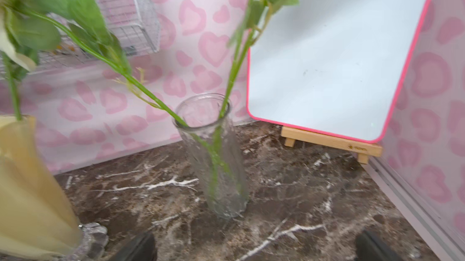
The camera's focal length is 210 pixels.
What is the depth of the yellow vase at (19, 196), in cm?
26.6
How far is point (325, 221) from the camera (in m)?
0.34
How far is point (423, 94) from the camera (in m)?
0.36
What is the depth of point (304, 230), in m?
0.34
